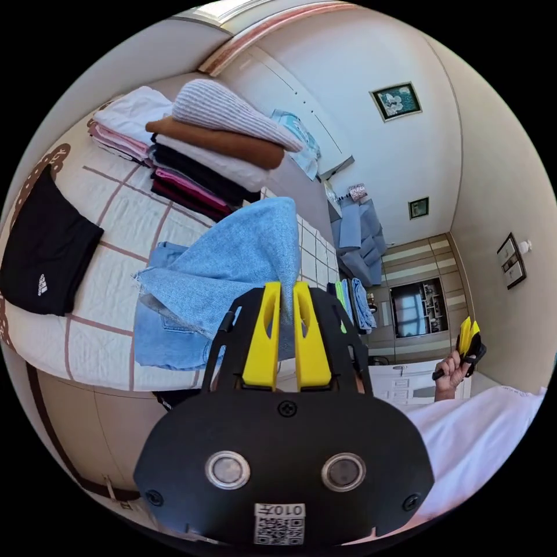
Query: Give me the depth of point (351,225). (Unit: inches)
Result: 101.6
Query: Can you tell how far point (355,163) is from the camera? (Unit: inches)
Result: 81.5
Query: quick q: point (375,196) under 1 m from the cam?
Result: No.
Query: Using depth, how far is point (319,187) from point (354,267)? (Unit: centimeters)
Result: 191.6
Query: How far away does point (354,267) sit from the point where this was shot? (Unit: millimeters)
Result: 3254
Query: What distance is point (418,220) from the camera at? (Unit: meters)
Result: 3.052
